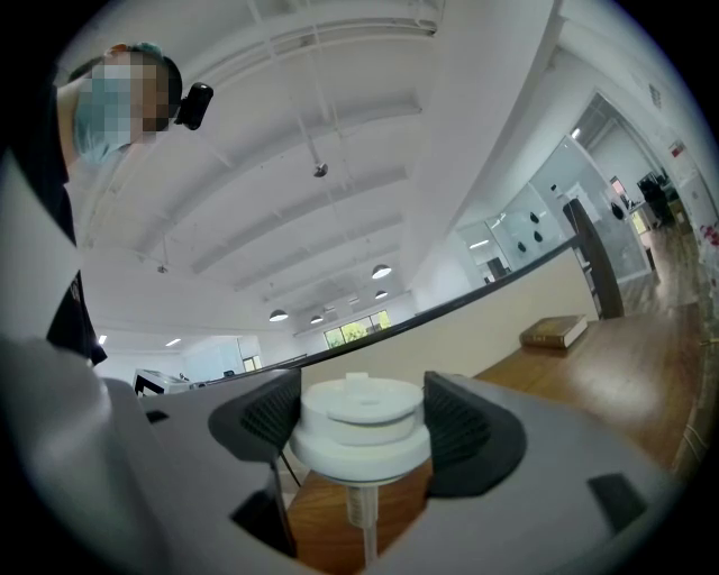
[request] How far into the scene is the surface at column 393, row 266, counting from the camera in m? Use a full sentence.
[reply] From the viewpoint of this photo, the surface at column 393, row 266 is 5.93 m away.
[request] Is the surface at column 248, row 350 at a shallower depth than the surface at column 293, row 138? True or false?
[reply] False
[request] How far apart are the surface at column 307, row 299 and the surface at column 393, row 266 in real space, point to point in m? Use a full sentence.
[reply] The vector from the surface at column 307, row 299 to the surface at column 393, row 266 has a length of 3.35 m.
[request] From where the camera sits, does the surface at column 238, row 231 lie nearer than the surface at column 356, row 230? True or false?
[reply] True
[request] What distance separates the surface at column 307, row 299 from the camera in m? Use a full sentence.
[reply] The camera is separated from the surface at column 307, row 299 by 6.03 m.
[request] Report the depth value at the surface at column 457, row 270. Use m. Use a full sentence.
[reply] Relative to the camera, the surface at column 457, row 270 sits at a depth of 3.27 m.
